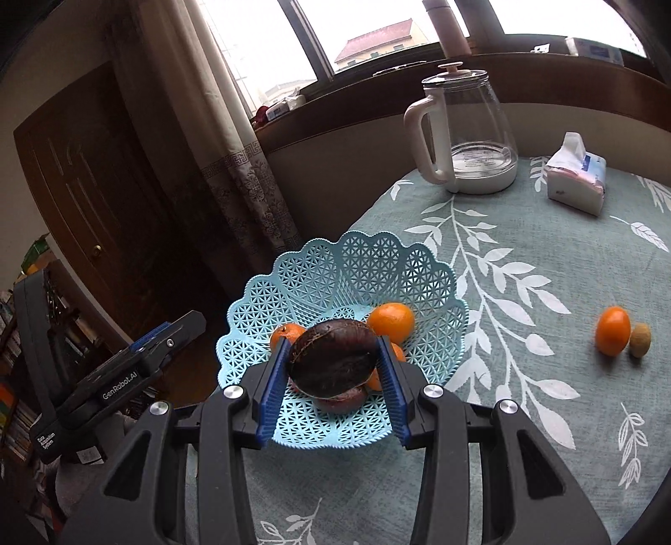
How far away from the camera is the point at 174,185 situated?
116.0 centimetres

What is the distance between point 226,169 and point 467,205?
3.059 feet

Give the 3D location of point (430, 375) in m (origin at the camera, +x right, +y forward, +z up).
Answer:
(0.070, 0.169, -0.072)

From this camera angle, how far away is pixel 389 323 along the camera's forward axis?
20.7cm

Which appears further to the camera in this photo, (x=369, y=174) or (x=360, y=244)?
(x=369, y=174)

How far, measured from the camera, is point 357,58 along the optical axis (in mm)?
596

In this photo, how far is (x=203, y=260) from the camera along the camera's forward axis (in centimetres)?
151.9

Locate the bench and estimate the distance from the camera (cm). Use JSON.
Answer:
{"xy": [524, 235], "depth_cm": 24.2}

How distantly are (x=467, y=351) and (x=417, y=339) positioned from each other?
0.047 m

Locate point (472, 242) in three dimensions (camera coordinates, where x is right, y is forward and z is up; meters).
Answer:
(0.165, 0.274, 0.040)

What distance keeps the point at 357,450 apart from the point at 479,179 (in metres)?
0.383

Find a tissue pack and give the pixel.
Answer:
(577, 178)

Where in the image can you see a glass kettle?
[466, 130]

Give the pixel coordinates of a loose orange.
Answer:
(613, 330)

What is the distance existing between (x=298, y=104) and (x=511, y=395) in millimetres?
924

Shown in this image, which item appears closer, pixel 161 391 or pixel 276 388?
pixel 276 388

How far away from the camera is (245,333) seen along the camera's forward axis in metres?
0.245

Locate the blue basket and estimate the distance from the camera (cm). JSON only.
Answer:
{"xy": [319, 273], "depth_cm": 29.2}

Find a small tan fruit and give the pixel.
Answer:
(641, 340)

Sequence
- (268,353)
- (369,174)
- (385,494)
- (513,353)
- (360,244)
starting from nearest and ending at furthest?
(385,494) → (513,353) → (268,353) → (360,244) → (369,174)

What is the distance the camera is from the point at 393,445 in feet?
0.517

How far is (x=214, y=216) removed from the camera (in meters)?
1.229

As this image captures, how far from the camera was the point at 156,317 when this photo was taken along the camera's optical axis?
142.9cm
